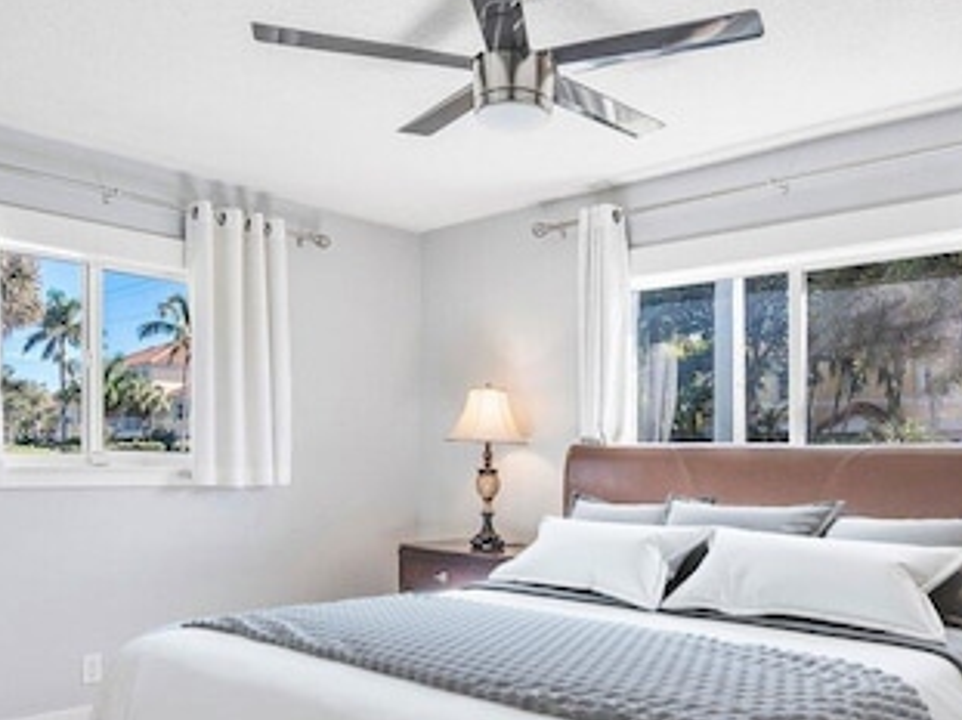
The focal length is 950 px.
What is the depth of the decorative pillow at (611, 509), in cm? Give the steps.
Opposite edges: (570, 507), (665, 515)
Physical size ≈ 38.6 cm
Size in the image = √((665 − 570)² + (515 − 507)²) = 95 px
Depth = focal length × physical size ÷ size in the image = 950 × 38.6 ÷ 95 = 386.0 cm
